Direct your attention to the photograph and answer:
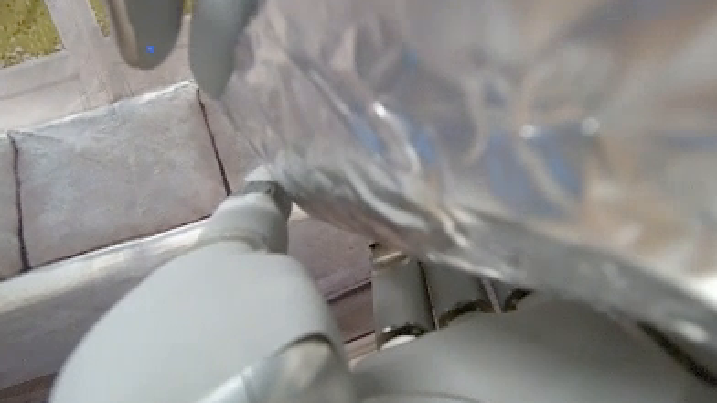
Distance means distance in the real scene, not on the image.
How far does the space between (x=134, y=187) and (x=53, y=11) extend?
184 mm

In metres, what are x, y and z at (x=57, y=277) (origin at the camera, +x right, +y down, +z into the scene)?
(-0.285, 0.067, 0.414)

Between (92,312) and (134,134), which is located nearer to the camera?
(92,312)

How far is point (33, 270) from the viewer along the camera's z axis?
0.414 m

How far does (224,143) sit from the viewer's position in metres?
0.477

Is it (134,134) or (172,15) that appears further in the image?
(134,134)

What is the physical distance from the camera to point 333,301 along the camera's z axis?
1.459 ft

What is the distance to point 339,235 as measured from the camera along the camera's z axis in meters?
0.457

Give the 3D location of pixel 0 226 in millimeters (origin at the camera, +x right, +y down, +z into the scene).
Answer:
(-339, 22, 421)

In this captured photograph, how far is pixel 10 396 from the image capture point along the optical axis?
16.55 inches

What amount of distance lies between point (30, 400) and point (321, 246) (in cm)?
31.0

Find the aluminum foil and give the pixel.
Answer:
(642, 112)

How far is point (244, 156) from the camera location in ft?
1.562

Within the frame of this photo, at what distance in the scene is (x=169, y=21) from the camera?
83 millimetres

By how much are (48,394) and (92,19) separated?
35.3cm

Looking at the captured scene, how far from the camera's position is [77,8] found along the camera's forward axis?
1.503 feet

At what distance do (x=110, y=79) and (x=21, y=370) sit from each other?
28.1 cm

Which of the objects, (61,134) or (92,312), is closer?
(92,312)
